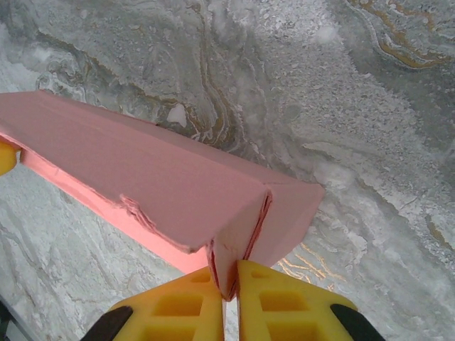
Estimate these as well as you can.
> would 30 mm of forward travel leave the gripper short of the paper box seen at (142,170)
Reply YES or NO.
NO
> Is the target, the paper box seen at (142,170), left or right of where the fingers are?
Left
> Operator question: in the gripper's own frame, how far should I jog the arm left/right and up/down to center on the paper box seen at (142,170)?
Left: 29 mm, then up: 33 mm
